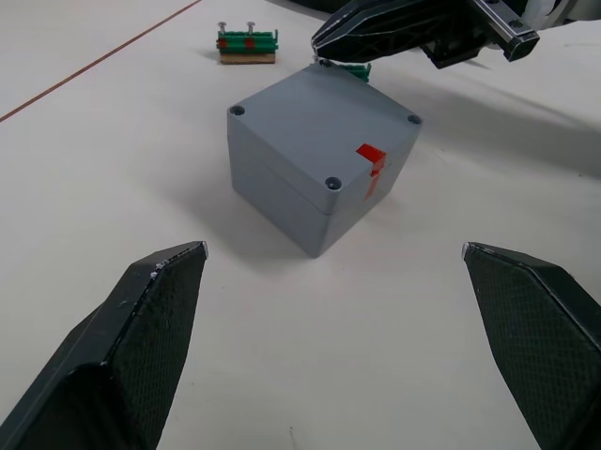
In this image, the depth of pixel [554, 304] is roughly 0.066 m.
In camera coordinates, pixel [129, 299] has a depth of 0.065 m.
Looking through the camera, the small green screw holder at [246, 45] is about 0.287 m away.
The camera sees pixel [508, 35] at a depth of 0.177 m.
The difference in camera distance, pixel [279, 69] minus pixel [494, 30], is 0.123 m.
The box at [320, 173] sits 0.166 m from the camera.
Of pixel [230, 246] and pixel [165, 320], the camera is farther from pixel [230, 246].
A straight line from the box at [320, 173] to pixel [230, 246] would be 0.073 m long.
